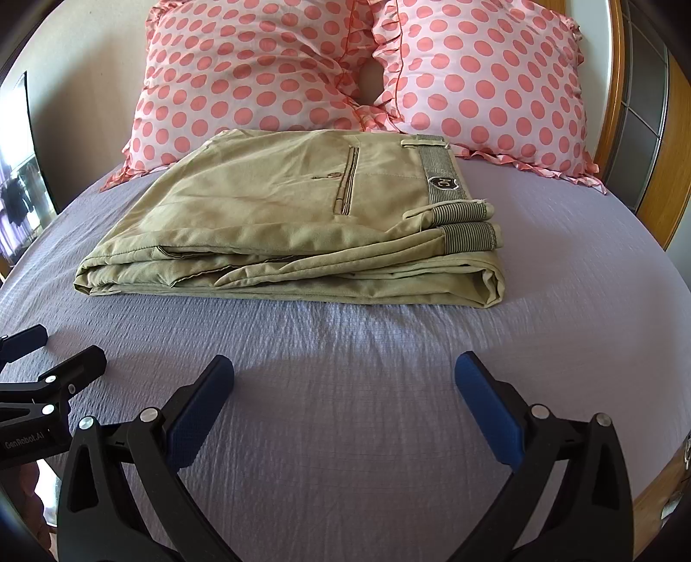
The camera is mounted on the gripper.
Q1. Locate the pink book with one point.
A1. I can't spot any pink book.

